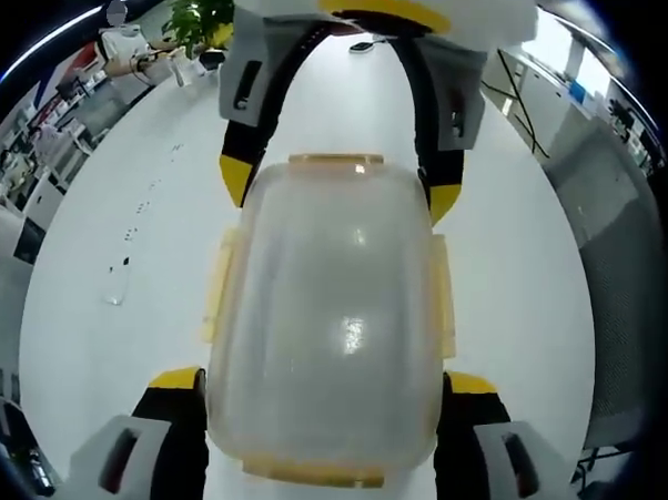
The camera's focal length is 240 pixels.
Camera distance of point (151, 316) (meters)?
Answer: Depth: 0.173 m.
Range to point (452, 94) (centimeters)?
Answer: Estimated at 7.7 cm.
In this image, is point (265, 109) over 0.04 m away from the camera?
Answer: yes
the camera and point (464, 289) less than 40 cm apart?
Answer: yes
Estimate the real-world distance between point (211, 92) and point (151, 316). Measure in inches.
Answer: Looks like 20.5 in.
